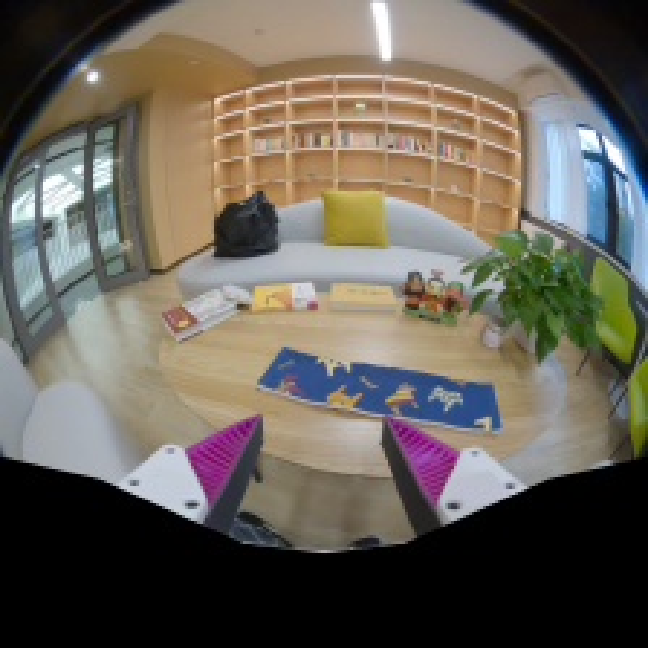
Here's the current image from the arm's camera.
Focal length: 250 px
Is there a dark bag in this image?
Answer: Yes
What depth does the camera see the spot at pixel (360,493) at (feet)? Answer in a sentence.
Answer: From the look of it, the spot at pixel (360,493) is 2.3 feet from the camera.
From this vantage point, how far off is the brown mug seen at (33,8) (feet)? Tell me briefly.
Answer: I don't see a brown mug.
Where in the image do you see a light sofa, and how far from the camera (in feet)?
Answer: (334,258), 4.2 feet
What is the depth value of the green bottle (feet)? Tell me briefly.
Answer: This photo doesn't show any green bottle.
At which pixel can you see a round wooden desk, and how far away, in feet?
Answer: (175,371), 1.7 feet
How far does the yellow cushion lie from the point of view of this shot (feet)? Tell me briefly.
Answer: The yellow cushion sits 4.8 feet from the camera.
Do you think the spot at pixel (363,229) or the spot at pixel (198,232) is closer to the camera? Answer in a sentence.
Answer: Of the spot at pixel (363,229) and the spot at pixel (198,232), the camera is closer to the spot at pixel (363,229).
